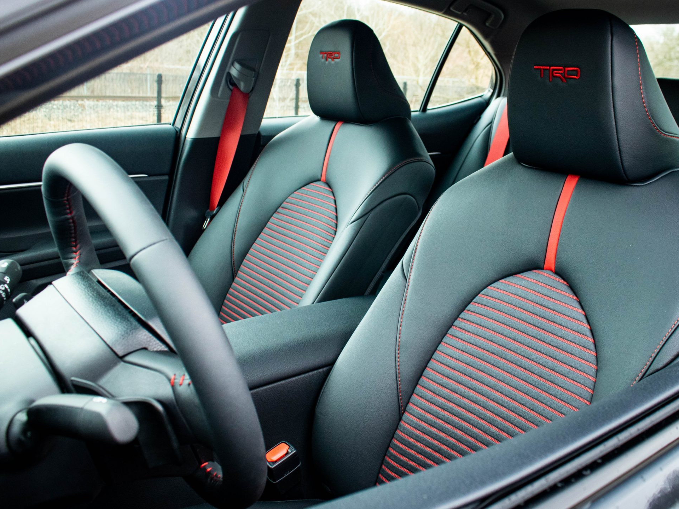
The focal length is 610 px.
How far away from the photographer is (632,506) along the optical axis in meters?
0.51

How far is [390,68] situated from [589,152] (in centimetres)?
105

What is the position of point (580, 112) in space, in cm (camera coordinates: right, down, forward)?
(43, -25, 107)

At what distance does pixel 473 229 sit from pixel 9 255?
1.48 m

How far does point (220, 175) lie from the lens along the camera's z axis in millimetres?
2331

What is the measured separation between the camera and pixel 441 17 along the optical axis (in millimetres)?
2747

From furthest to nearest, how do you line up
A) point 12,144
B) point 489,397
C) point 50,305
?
point 12,144, point 489,397, point 50,305

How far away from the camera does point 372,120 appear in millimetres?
1914

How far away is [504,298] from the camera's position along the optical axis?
3.72ft

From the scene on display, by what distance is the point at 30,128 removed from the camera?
1829 mm

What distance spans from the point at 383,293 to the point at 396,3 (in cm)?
159

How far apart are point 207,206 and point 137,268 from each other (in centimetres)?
178

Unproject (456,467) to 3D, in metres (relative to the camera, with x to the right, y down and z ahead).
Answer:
(0.11, 0.19, 0.55)

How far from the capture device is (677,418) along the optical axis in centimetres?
60

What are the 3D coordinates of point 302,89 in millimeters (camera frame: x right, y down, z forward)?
(-154, -693, 2584)

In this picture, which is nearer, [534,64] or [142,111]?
[534,64]

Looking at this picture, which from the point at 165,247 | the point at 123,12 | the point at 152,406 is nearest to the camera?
the point at 123,12

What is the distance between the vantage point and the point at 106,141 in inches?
81.5

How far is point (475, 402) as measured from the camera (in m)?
1.11

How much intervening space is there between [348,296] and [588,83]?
924 mm

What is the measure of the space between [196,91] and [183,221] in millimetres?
486

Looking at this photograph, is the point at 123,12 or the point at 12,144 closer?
the point at 123,12

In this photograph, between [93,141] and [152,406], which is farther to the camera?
[93,141]
